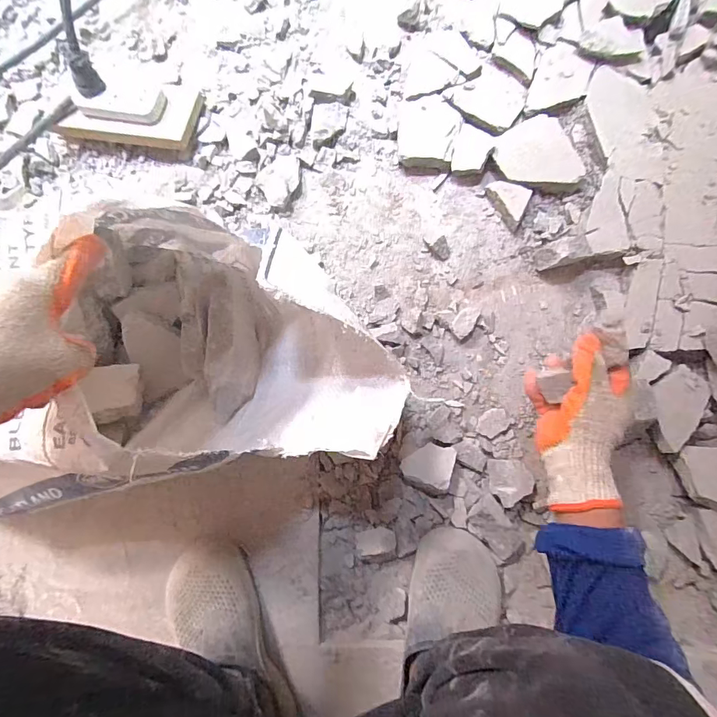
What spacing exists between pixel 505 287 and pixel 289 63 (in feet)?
1.59

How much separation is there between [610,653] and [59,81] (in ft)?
3.14

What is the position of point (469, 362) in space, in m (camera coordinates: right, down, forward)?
(0.157, 0.005, 0.596)

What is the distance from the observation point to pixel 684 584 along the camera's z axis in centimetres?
55.7

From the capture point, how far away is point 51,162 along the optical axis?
25.60 inches

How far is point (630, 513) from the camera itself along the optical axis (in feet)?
1.86

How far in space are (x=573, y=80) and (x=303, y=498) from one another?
704 millimetres

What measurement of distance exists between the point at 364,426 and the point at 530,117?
0.52 m

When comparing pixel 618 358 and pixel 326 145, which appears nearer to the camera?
pixel 618 358

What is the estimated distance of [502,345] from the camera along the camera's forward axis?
23.56 inches

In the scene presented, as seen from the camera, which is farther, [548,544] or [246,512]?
[246,512]

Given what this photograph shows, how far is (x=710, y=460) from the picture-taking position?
0.53 metres

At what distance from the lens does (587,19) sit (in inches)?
24.42

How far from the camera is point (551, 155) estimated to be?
1.958ft

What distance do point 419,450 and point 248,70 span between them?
638 millimetres

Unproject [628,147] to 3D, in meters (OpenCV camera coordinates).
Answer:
(0.380, -0.298, 0.594)

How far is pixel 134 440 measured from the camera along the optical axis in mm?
508

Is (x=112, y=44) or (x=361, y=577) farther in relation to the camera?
(x=112, y=44)

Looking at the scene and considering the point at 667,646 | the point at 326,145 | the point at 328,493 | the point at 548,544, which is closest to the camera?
the point at 667,646

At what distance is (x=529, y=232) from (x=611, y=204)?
4.41 inches

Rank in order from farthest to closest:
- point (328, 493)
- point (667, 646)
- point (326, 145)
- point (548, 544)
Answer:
point (326, 145)
point (328, 493)
point (548, 544)
point (667, 646)

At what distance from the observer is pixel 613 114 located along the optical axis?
60.1cm

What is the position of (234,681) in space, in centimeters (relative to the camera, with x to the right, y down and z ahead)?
(-12.8, 33.4, 43.6)
